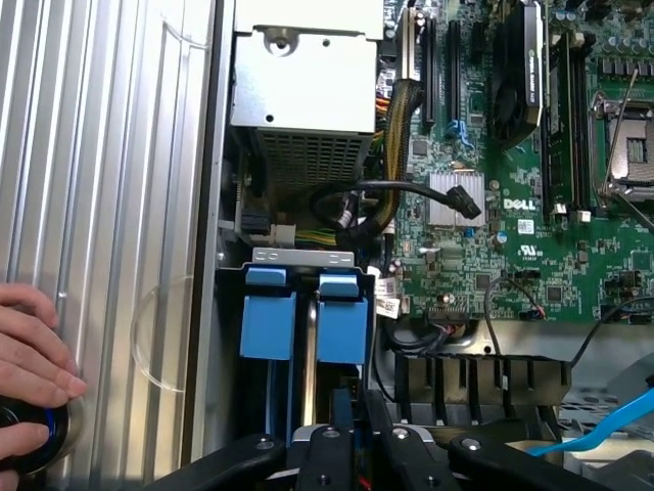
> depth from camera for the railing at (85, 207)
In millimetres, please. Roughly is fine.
not in view
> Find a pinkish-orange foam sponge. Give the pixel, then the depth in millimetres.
no pinkish-orange foam sponge in view
> Report the depth value at the surface at (596, 406). In millimetres, please. Roughly is fine.
303
> At which pixel can you see the ribbed counter, and how far away, in millimetres?
(124, 152), 341 mm
> Please tell me the depth of the surface at (441, 132) as seen from the camera. In millimetres, please. Roughly is fine.
328
